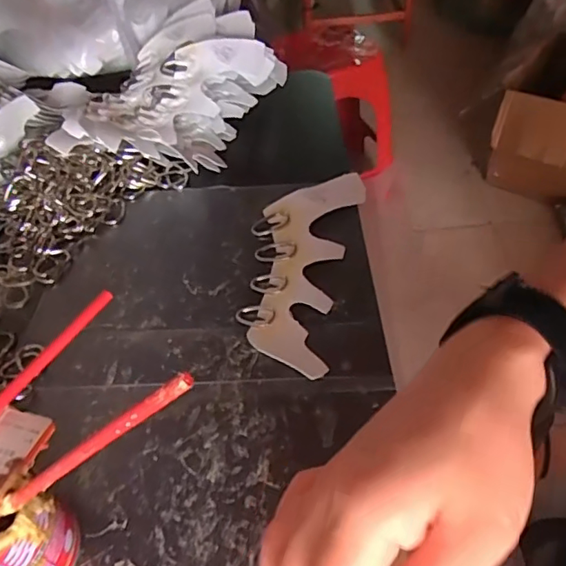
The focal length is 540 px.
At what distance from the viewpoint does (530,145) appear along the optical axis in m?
1.378

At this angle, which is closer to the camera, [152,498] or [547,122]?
[152,498]

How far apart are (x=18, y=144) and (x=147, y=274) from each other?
215 mm

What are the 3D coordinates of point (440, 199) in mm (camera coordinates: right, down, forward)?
(465, -247, 1577)

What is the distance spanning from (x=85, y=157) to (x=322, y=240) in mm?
238

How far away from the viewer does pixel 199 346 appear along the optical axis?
0.377m

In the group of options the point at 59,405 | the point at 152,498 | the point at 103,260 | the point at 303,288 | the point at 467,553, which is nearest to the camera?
the point at 467,553

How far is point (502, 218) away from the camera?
1576 mm

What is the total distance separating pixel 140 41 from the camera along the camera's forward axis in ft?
2.096

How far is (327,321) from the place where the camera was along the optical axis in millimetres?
386

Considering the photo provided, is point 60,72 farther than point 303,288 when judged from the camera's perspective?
Yes

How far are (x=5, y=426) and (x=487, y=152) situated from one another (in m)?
1.562

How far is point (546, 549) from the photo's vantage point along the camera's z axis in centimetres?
33.1

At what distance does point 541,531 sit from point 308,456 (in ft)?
0.520

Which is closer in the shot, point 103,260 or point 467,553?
point 467,553

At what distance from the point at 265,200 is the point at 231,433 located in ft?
0.743

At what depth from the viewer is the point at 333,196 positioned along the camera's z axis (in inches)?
18.54

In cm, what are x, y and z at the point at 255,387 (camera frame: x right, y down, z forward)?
(-1.8, 6.8, 35.3)

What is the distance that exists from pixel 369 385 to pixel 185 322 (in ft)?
0.462

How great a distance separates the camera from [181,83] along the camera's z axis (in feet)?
1.739

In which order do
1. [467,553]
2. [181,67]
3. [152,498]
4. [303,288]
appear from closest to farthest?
[467,553]
[152,498]
[303,288]
[181,67]

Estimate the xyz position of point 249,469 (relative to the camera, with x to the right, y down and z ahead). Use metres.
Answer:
(-0.019, 0.109, 0.317)

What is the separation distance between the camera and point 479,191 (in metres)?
1.605
